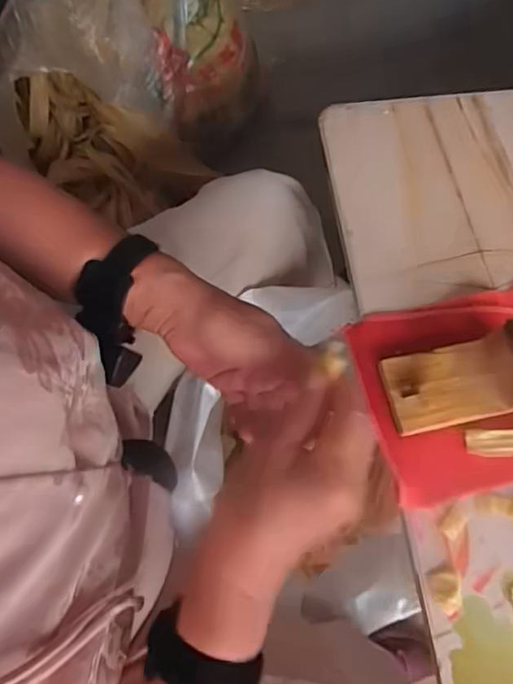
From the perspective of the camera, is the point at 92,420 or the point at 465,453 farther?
the point at 465,453

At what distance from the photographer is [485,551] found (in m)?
0.418

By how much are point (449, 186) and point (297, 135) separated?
73.3 cm

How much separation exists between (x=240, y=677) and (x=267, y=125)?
1.102 meters

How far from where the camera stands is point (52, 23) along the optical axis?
67.3 cm

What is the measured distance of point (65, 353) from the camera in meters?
0.297

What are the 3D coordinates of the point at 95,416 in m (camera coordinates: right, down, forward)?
(-0.100, 0.044, 0.338)

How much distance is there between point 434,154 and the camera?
53.0cm

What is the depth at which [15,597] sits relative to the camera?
9.19 inches

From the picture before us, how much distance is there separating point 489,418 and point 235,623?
0.831ft

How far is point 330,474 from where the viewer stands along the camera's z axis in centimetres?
29.2

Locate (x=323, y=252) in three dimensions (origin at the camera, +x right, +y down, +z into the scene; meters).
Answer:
(0.090, -0.123, 0.705)

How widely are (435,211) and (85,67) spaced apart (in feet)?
1.623

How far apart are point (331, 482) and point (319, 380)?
60mm

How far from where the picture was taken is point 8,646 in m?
0.229

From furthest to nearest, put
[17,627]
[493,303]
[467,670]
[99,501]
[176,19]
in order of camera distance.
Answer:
[176,19] → [493,303] → [467,670] → [99,501] → [17,627]

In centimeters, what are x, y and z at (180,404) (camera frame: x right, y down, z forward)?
(-7.7, 6.1, 55.4)

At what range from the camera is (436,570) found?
40.9 cm

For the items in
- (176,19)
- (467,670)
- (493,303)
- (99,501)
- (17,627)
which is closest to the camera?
(17,627)

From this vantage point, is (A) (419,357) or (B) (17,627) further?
(A) (419,357)

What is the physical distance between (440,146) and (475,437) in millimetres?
294

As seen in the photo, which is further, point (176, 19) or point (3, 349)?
point (176, 19)

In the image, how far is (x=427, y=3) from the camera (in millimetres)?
1429
